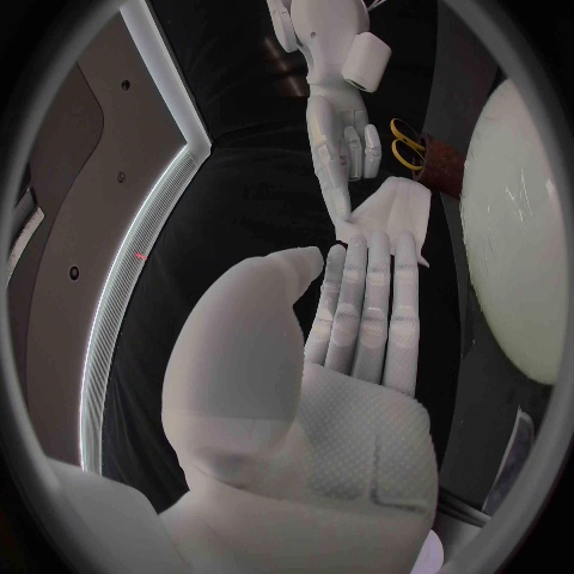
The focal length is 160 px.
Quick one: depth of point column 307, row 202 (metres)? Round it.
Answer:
roughly 0.73 m
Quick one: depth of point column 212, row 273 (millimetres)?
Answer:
roughly 753 mm
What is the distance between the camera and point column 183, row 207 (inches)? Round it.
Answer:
roughly 40 in
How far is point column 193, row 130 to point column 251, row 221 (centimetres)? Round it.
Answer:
roughly 98 cm
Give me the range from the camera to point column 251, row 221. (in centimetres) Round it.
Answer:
roughly 79 cm
